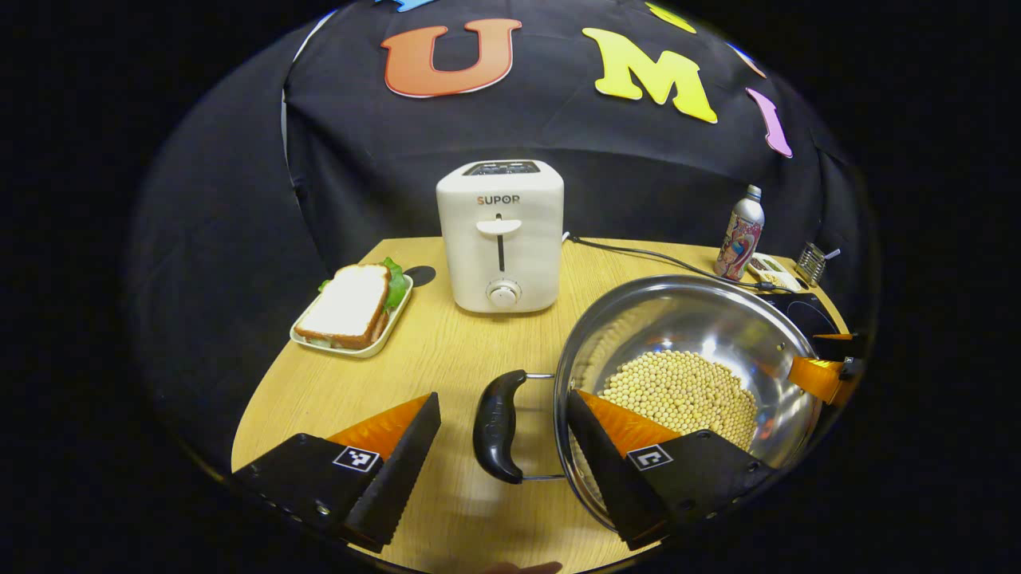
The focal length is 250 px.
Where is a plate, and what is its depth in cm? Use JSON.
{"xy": [363, 353], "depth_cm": 21.1}
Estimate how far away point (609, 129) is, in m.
0.395
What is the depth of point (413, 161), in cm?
42.5
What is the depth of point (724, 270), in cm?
31.5
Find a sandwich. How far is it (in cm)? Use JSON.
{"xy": [345, 320], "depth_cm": 21.9}
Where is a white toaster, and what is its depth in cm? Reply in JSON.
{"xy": [498, 196], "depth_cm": 19.4}
